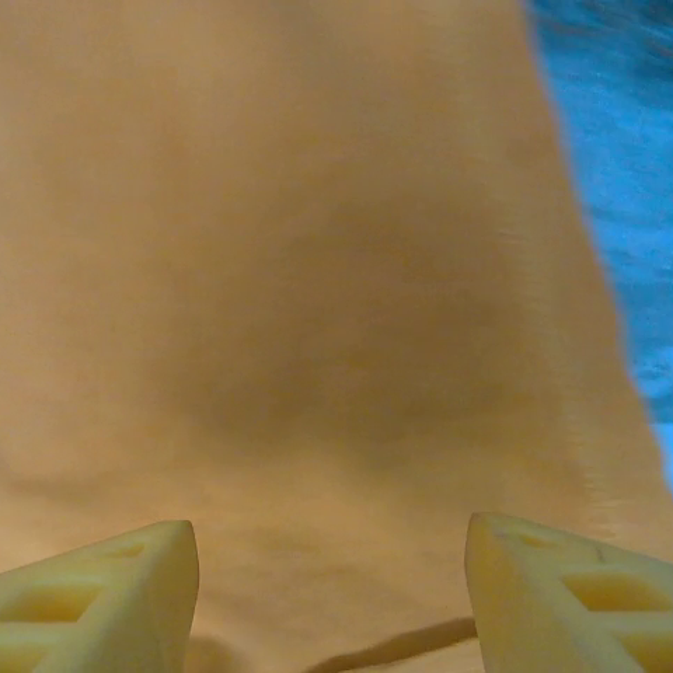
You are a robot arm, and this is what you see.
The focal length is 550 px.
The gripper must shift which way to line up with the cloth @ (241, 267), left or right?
The answer is left.
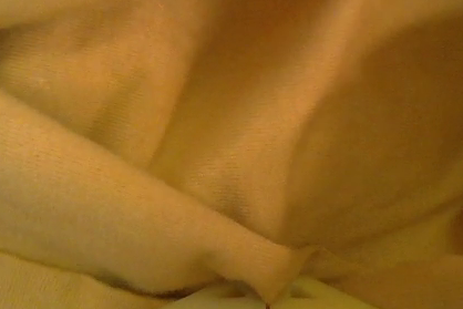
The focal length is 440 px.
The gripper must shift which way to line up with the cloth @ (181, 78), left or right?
The answer is left.
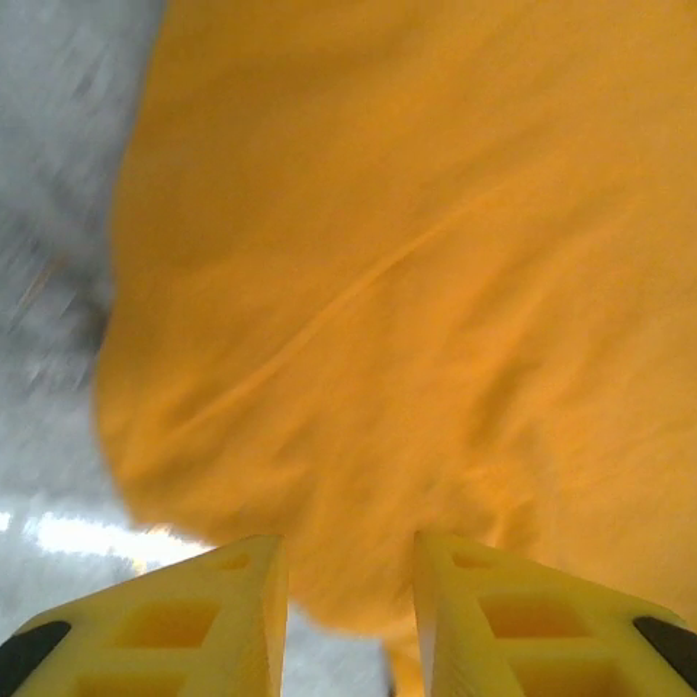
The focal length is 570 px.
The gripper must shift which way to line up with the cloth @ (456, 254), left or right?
The answer is right.
